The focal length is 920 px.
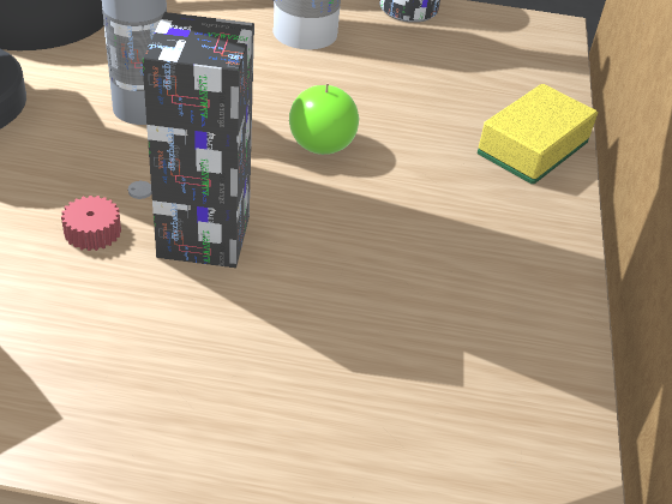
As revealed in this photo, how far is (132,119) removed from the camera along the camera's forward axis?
3.033ft

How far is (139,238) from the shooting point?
2.646 ft

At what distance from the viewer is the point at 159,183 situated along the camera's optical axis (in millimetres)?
732

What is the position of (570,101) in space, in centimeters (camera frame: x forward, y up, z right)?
(95.4, 15.5, 24.2)

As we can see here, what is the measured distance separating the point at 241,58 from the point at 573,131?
394mm

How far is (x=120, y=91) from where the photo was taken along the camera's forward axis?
90.7 cm

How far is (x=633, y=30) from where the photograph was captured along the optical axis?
3.227 feet

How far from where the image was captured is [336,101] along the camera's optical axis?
2.884ft

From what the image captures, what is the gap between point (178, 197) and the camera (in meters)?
0.740

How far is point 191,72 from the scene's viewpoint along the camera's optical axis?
25.97 inches

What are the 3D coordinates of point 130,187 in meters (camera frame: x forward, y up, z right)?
(0.850, 0.060, -0.191)

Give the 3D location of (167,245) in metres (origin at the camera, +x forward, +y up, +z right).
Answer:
(0.778, 0.006, -0.144)

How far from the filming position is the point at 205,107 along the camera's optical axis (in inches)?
26.72
